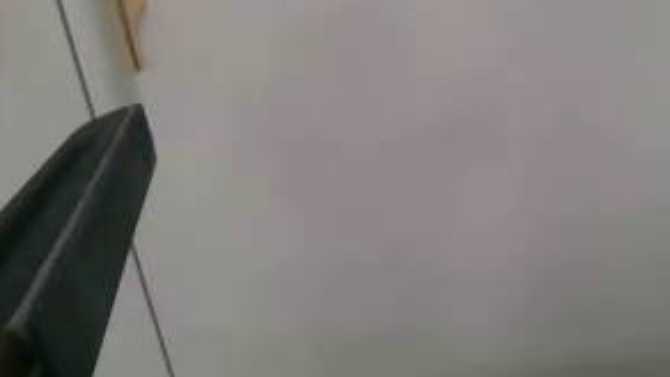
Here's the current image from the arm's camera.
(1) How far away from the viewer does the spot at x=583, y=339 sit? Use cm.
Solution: 51.1 cm.
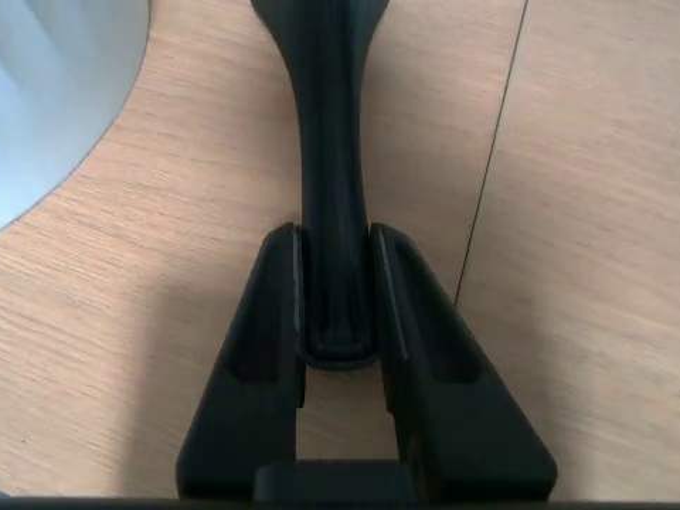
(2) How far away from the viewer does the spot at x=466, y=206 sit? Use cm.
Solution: 15.7 cm.
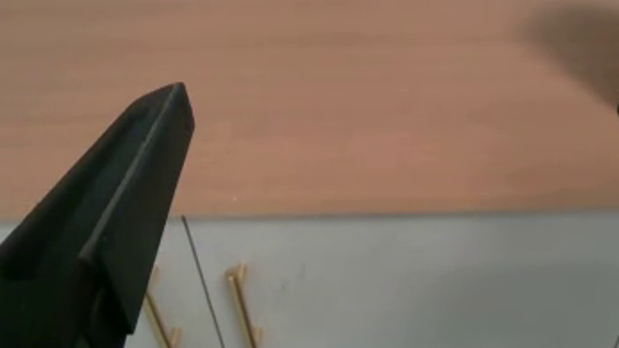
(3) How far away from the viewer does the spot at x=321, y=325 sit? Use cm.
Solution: 56.6 cm.
